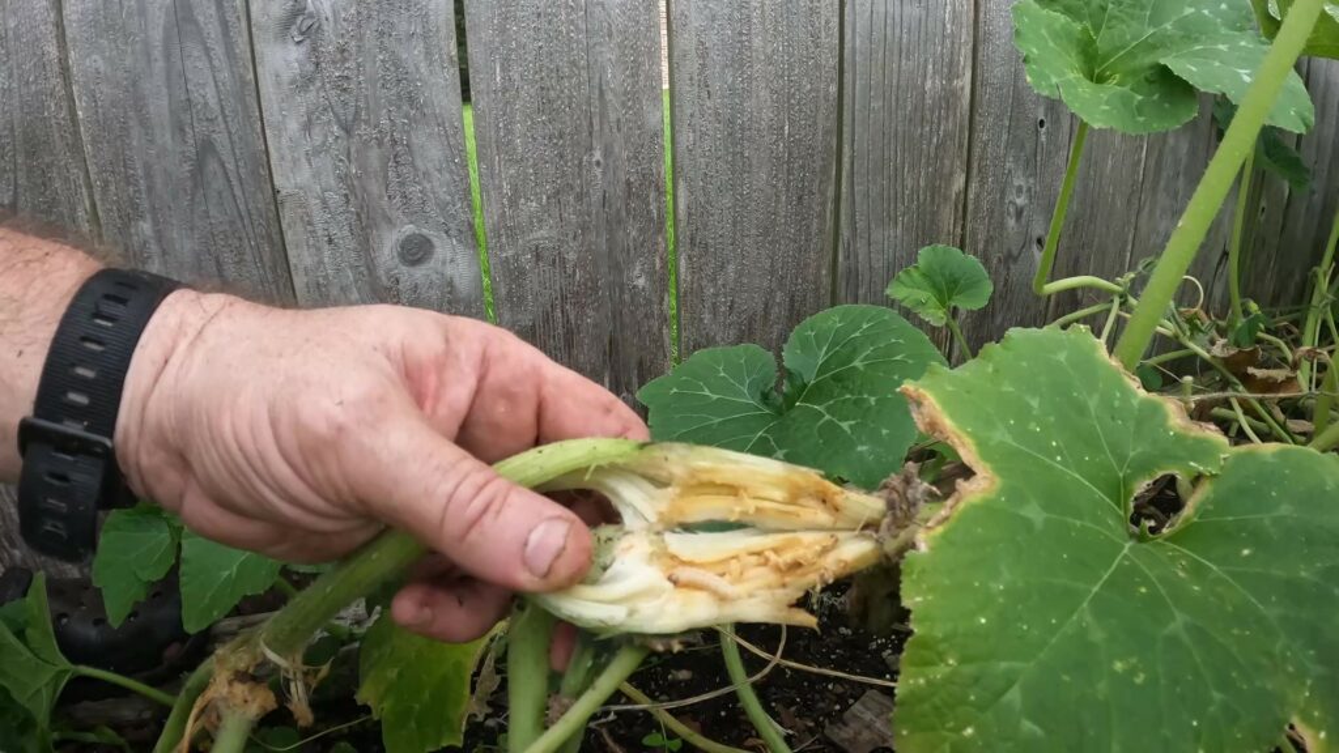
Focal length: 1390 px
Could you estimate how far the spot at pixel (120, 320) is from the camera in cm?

34.5 centimeters

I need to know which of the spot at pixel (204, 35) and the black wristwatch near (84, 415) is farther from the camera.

the spot at pixel (204, 35)

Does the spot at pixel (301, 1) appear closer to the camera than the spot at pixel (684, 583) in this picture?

nope

